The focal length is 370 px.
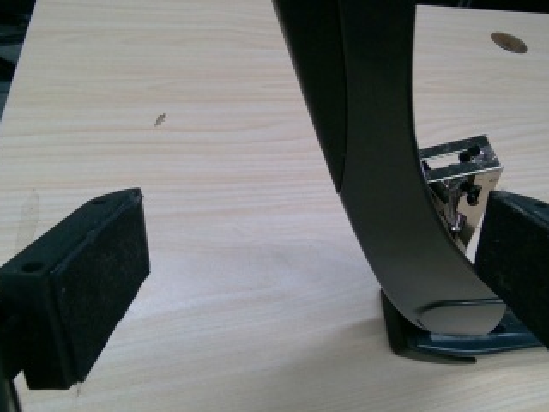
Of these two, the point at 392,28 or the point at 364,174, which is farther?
the point at 364,174

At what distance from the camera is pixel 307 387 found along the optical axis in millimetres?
199

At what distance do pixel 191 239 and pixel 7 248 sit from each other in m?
0.105

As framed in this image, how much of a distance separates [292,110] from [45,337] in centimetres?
29.2

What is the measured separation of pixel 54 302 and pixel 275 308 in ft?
0.561

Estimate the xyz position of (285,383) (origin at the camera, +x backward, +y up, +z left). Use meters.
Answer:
(-0.199, -0.095, -0.006)

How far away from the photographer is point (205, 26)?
38.8 centimetres

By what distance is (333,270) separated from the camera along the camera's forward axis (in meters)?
0.243

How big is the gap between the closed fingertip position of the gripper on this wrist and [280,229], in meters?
0.144

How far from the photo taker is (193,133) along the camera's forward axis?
0.974ft

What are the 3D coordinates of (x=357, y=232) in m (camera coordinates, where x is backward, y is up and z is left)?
(-0.117, -0.008, -0.026)

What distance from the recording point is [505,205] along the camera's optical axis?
0.282ft

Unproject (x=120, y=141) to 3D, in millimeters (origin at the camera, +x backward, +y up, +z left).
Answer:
(-281, 48, 114)

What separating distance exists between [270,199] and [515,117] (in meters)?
0.289

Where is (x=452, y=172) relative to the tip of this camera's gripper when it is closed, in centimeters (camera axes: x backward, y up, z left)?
(-0.2, 1.8, -4.3)

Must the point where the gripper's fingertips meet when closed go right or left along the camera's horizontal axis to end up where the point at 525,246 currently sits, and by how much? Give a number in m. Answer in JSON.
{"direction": "right", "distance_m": 0.042}

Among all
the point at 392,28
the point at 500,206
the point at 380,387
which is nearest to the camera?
the point at 392,28

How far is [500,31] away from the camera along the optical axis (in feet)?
1.606

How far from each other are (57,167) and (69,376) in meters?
0.230

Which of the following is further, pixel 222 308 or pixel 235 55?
pixel 235 55

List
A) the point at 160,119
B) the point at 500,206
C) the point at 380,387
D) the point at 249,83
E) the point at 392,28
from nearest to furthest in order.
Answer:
the point at 392,28
the point at 500,206
the point at 380,387
the point at 160,119
the point at 249,83

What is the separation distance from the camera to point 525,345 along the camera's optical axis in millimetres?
222

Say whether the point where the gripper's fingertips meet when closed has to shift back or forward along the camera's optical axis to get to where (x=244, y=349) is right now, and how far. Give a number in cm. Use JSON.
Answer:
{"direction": "forward", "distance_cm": 9.4}

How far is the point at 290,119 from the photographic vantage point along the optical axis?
12.74 inches

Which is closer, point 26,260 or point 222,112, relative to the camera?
point 26,260

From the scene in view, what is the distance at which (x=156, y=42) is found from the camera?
360mm

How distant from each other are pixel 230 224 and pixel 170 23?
24.8 centimetres
